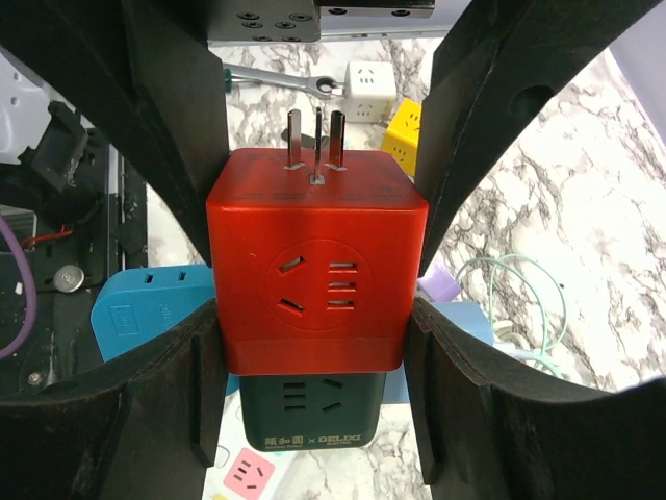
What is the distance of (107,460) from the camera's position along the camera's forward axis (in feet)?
0.212

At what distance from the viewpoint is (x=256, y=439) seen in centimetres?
16.3

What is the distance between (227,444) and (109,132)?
34.0cm

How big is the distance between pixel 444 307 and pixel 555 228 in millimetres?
420

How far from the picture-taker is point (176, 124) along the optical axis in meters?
0.103

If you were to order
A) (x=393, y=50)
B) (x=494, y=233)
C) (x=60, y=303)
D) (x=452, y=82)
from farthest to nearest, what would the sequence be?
1. (x=393, y=50)
2. (x=494, y=233)
3. (x=60, y=303)
4. (x=452, y=82)

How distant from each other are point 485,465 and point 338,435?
4.25 inches

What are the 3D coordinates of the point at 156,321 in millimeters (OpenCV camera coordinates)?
(-71, 27, 160)

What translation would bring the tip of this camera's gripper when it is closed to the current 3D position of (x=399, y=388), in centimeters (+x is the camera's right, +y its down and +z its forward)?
(3.3, 3.8, 2.4)

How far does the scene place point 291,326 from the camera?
12.3cm

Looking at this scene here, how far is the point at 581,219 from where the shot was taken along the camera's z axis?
0.527 meters

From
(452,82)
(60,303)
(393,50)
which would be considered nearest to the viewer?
(452,82)

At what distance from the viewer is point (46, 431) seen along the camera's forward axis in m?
0.051

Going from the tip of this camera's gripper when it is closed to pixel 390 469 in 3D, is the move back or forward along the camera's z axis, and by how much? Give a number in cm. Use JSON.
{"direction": "forward", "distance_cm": 25.1}

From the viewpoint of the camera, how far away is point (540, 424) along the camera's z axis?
5.0cm

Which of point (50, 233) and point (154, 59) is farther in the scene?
point (50, 233)

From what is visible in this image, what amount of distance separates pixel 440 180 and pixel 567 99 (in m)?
0.619

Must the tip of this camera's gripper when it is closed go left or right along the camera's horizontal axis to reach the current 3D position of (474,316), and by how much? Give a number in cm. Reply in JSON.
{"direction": "right", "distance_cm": 6.3}

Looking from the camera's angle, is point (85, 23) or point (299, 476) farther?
point (299, 476)

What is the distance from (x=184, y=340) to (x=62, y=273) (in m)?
0.408

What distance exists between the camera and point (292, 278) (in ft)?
0.376

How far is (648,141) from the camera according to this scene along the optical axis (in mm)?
587

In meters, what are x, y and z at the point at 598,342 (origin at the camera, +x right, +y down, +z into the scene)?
(0.306, 0.104, 0.470)

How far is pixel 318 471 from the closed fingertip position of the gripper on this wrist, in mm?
310

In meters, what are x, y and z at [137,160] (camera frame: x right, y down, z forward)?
(-0.051, -0.023, 0.104)

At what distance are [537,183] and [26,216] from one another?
2.034ft

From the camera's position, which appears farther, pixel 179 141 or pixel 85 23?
pixel 179 141
